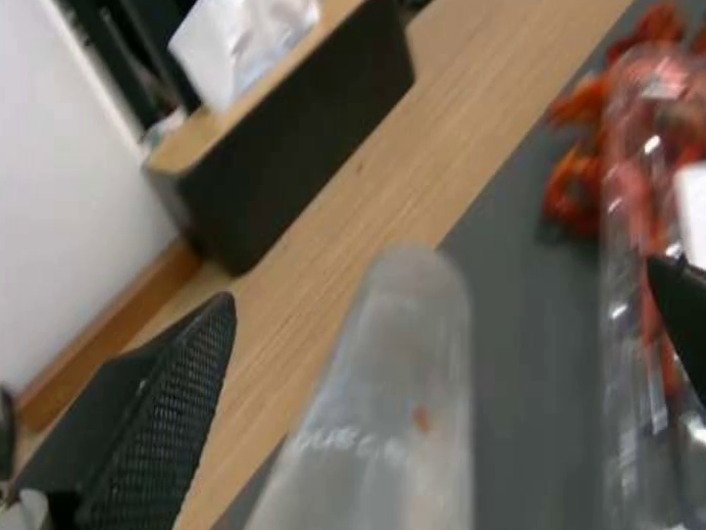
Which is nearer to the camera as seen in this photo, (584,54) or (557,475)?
(557,475)

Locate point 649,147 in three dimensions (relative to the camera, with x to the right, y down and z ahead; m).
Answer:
(0.146, -0.043, 0.230)

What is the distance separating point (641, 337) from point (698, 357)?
102 millimetres

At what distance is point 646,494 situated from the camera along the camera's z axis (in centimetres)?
16.6

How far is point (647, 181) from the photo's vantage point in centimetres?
22.2

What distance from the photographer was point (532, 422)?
218 millimetres

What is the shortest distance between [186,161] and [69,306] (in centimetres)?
13.6

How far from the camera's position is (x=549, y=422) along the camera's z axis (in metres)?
0.21

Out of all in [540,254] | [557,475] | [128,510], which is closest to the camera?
[128,510]

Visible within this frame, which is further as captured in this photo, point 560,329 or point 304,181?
point 304,181

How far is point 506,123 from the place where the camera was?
363 mm

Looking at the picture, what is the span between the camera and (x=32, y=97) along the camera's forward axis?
0.35 metres

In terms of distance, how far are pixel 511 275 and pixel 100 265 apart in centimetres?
31.4

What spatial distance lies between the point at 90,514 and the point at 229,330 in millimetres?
48

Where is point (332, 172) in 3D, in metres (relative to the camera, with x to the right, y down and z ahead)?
(-0.016, -0.058, 0.415)

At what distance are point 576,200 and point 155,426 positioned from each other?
0.24m

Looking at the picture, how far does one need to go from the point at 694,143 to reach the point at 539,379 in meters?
0.11

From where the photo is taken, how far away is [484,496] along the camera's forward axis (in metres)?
0.21

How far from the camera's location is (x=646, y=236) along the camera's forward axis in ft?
0.69

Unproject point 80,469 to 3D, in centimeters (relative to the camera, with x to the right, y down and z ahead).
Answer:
(-3.8, 2.1, 7.3)

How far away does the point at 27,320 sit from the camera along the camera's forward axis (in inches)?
15.29

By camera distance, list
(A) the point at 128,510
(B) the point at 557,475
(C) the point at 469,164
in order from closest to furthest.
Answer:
1. (A) the point at 128,510
2. (B) the point at 557,475
3. (C) the point at 469,164

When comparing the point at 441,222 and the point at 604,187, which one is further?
the point at 441,222
